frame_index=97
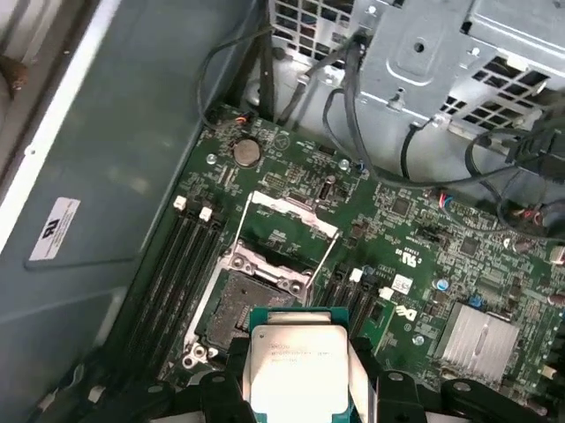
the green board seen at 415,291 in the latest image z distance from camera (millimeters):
258
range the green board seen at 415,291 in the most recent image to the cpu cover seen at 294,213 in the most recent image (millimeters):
107
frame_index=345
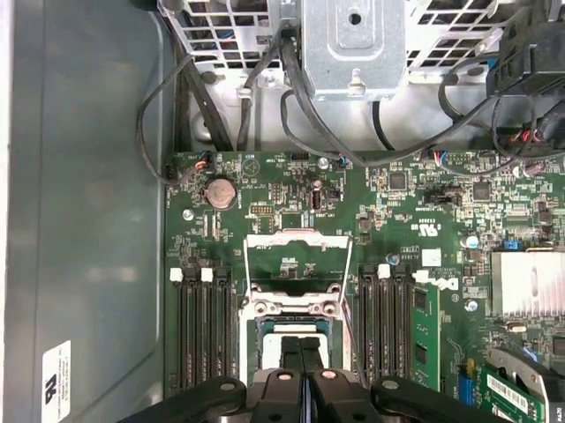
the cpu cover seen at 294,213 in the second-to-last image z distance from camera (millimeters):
264
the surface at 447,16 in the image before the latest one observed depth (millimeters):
188
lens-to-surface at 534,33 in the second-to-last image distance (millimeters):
188
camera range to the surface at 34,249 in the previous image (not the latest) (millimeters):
148
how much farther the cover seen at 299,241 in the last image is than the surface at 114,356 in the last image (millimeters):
64
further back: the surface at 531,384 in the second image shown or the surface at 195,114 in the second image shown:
surface at 195,114 in the second image shown
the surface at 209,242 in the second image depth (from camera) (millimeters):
245
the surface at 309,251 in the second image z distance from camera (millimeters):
243
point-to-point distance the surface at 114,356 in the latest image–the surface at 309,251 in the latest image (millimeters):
133
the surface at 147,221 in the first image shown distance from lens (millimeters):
249
